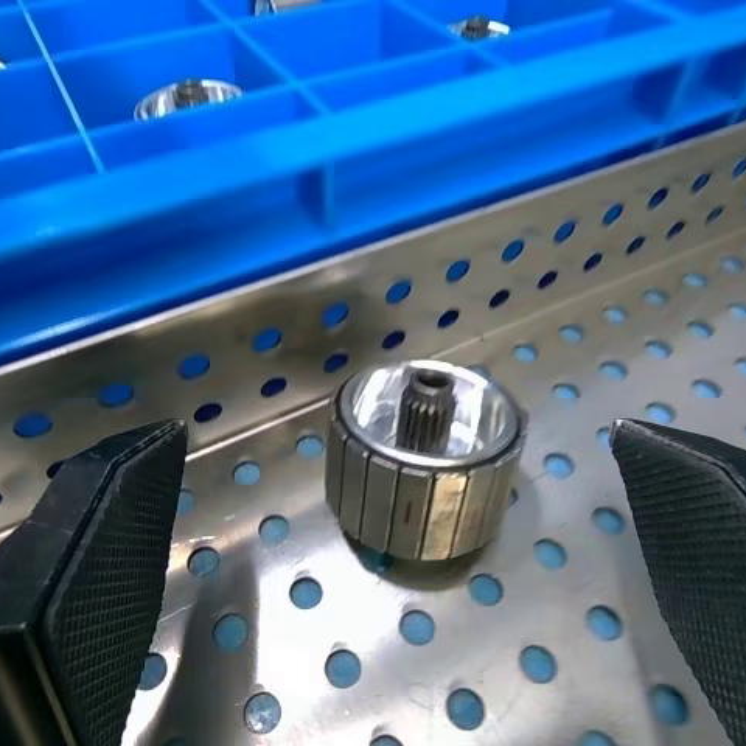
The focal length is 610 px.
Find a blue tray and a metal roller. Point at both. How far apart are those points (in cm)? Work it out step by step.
Blue tray: pixel (17, 218), depth ~ 9.4 cm
Metal roller: pixel (425, 431), depth ~ 10.6 cm
Difference in the image plane ~ 7.4 cm
Depth difference = 10.6 - 9.4 = 1.2 cm
Total distance = sqrt(difference in the image plane**2 + depth difference**2) = sqrt(7.4**2 + 1.2**2) = 7.5 cm
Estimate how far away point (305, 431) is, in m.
0.136
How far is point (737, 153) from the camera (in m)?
0.151
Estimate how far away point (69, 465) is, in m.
0.077
